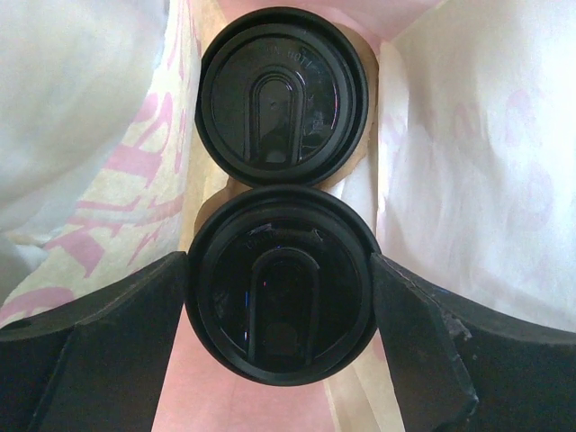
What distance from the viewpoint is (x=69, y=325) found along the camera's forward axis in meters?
0.073

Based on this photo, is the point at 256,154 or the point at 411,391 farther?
the point at 256,154

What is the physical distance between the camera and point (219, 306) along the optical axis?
142mm

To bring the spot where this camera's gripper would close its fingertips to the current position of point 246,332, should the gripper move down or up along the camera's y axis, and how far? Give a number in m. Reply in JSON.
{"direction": "down", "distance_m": 0.027}

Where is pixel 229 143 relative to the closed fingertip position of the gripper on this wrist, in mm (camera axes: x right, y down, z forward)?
(-22, -52, 10)

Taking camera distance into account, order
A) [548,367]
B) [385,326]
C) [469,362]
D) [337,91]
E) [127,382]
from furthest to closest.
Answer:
[337,91], [385,326], [127,382], [469,362], [548,367]

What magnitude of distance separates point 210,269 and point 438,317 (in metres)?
0.086

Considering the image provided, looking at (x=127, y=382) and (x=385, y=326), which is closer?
(x=127, y=382)

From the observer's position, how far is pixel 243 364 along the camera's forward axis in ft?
0.457

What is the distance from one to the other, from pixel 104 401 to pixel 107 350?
0.039 feet

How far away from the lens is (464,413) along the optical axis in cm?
7.4

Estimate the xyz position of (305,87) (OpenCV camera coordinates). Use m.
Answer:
(0.011, -0.057, 0.153)

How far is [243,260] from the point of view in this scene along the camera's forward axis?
0.140 metres

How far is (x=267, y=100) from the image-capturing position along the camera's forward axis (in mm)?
155

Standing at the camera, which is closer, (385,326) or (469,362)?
(469,362)

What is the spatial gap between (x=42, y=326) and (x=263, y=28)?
138 mm

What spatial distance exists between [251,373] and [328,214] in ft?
0.230

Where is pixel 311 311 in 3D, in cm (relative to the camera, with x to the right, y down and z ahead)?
(1.2, 3.7, 14.0)

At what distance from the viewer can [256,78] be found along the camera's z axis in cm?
15.5

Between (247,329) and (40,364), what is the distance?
8.8 centimetres

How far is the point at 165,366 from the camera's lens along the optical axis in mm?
126

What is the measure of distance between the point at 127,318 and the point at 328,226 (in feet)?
0.252

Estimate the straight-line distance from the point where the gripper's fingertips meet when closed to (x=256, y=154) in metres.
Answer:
0.049

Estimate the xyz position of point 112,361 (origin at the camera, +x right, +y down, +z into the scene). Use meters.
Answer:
(-0.042, 0.035, 0.086)

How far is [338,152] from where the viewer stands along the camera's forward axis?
0.524 feet

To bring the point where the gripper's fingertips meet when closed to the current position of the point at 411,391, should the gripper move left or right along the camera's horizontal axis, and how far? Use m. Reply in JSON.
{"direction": "right", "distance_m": 0.040}

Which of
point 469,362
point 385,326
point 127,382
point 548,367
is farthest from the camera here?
point 385,326
